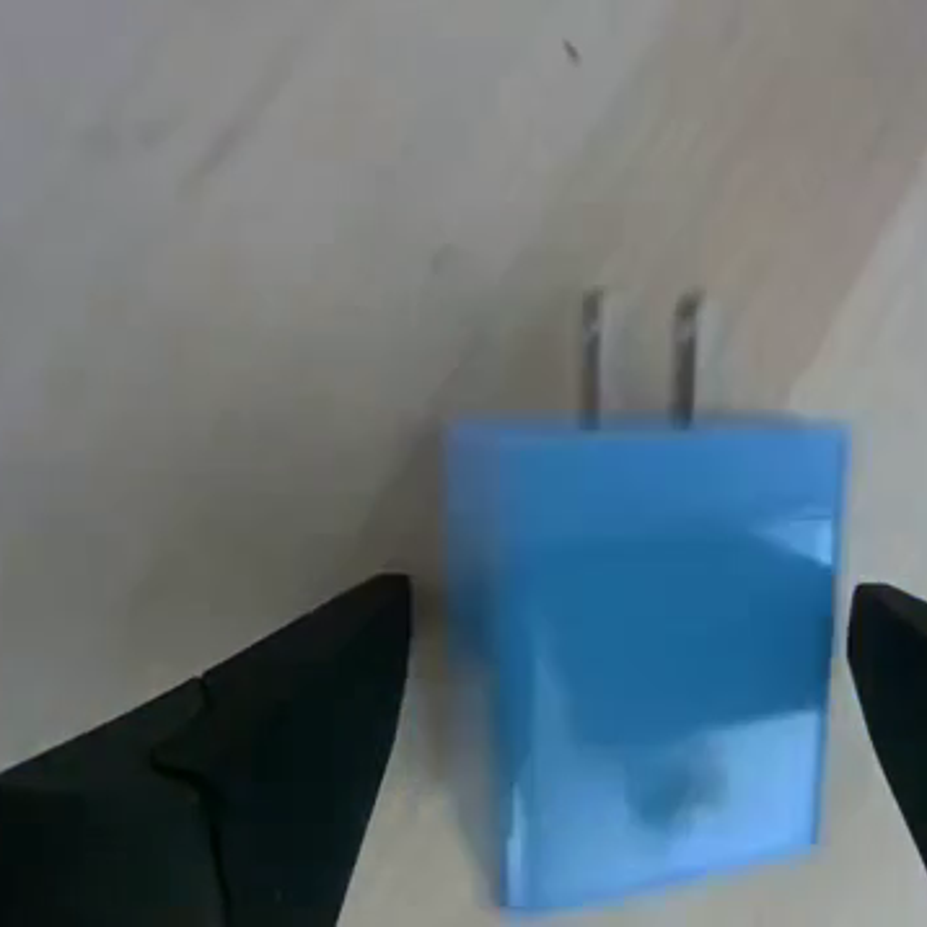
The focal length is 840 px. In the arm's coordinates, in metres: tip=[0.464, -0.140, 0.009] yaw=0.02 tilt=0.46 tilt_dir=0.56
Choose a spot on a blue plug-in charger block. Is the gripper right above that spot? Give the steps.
Blue plug-in charger block: at (640, 534)
Where the gripper would land: (626, 615)
Gap right in the picture ≈ -0.005 m
Gap up in the picture ≈ 0.013 m
Picture right, in the arm's axes = (cos(yaw), sin(yaw)) = (cos(0.02), sin(0.02)) = (1.000, 0.020)
Picture up, in the arm's axes = (-sin(yaw), cos(yaw)) = (-0.020, 1.000)
Move = gap right × picture right + gap up × picture up = -0.005 × (1.000, 0.020) + 0.013 × (-0.020, 1.000) = (-0.005, 0.013) m
Goal = tip + move = (0.464, -0.140) + (-0.005, 0.013) = (0.459, -0.127) m
Distance to move = √((-0.005)² + 0.013²) = 0.014 m
Lined up (within 0.02 m)? 0.014 < 0.02, so yes
